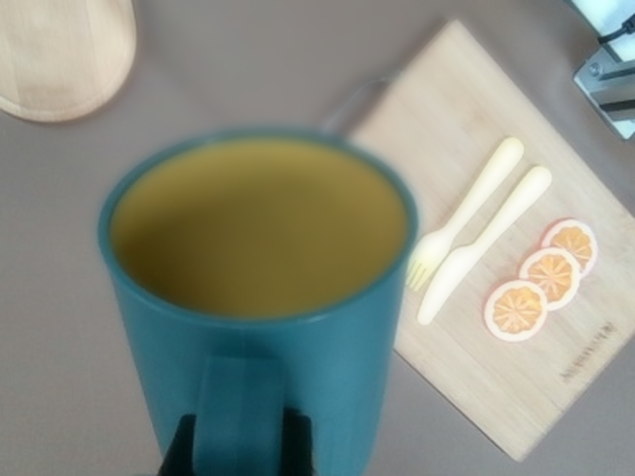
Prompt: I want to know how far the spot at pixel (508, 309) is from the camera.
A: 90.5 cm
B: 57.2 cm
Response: B

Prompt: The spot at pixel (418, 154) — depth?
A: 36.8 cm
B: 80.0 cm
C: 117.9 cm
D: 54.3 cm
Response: D

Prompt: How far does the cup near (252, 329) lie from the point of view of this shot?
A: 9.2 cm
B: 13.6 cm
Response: B

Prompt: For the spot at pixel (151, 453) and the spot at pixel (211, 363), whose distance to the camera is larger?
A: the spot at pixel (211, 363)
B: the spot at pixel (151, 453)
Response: B

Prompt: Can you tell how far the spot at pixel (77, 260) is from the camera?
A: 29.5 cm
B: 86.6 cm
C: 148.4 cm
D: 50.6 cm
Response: D

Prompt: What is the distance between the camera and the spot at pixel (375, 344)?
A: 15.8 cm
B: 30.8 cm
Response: A

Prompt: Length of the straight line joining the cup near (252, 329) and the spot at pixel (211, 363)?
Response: 1.3 cm

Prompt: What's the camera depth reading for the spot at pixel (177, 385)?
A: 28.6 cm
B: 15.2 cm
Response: B

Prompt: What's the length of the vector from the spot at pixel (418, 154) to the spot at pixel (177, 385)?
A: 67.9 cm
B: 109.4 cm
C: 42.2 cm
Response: C

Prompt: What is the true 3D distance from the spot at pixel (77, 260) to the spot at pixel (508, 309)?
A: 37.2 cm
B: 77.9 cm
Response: A

